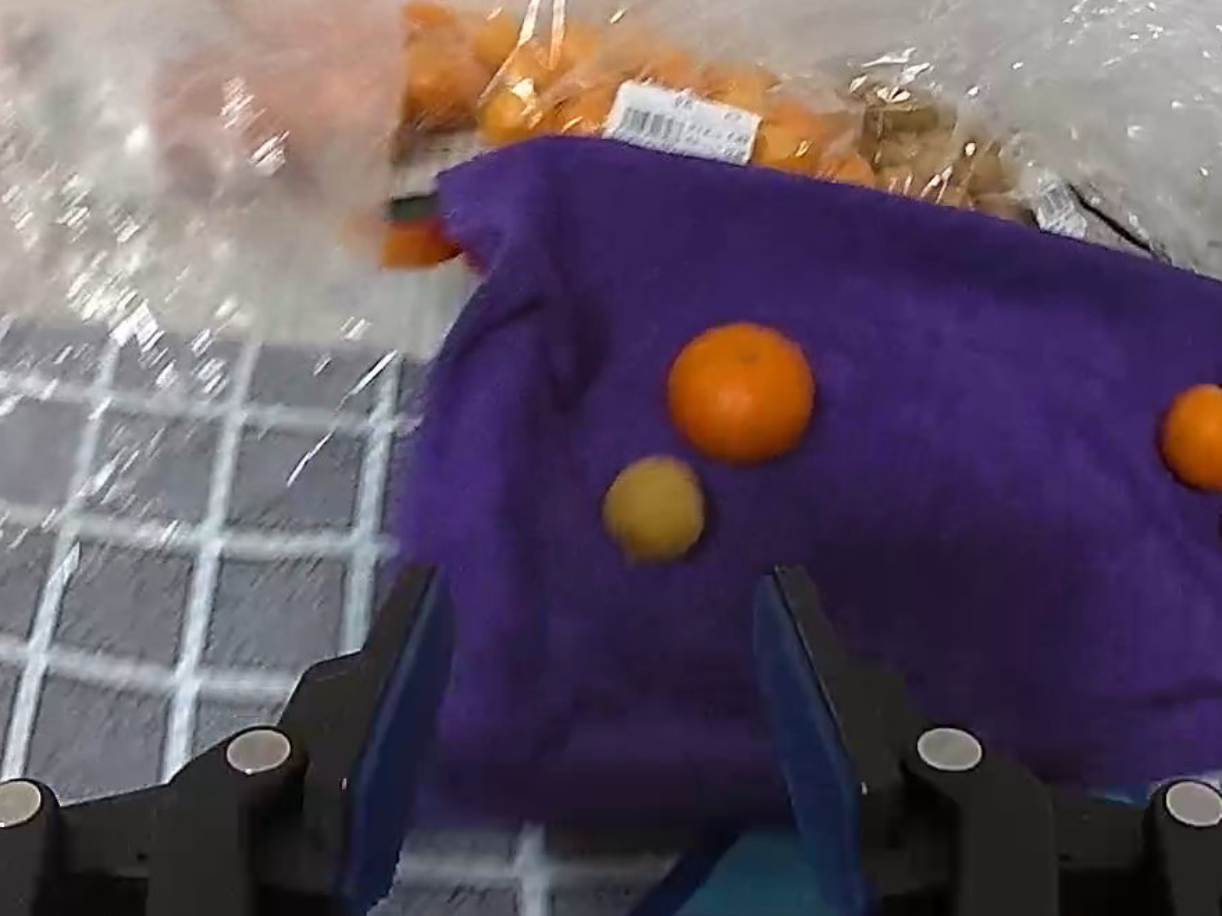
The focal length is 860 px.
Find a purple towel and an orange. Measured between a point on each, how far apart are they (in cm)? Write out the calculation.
Purple towel: at (990, 524), depth ≈ 24.8 cm
Orange: at (743, 392), depth ≈ 23.1 cm
Gap in the image plane ≈ 9.4 cm
Depth gap = 24.8 - 23.1 = 1.7 cm
Straight-line distance = sqrt(gap in the image plane^2 + depth gap^2) = sqrt(9.4^2 + 1.7^2) = 9.6 cm
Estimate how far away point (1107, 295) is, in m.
0.317
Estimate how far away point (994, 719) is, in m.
0.202
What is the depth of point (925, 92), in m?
0.357
